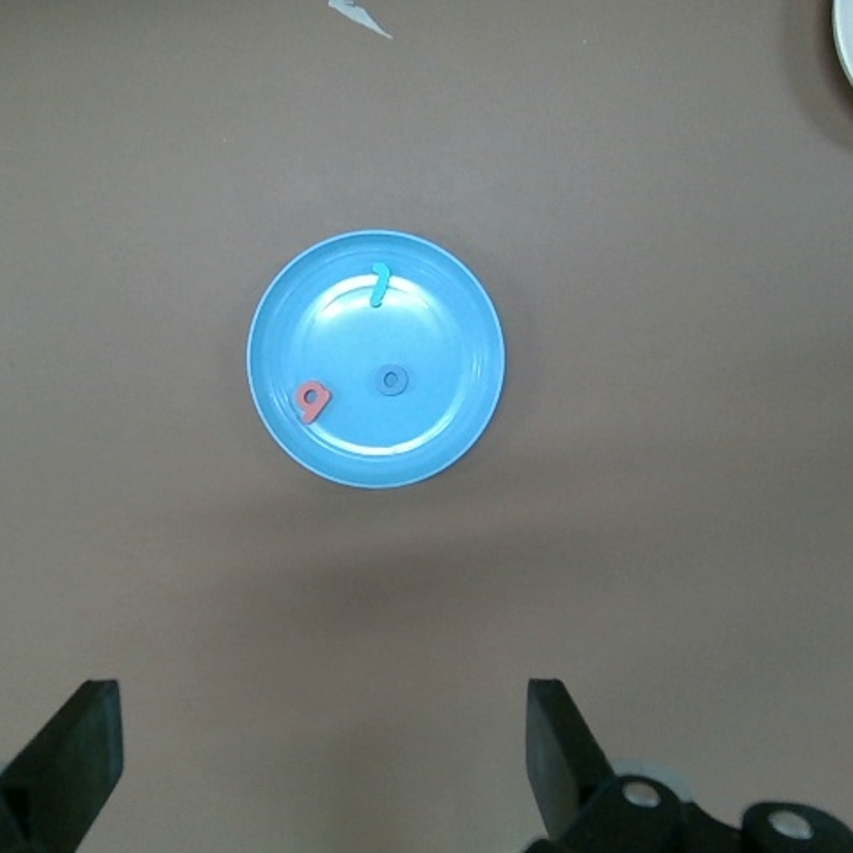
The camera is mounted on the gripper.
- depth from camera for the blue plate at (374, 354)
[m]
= 0.546
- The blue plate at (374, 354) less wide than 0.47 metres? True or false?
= True.
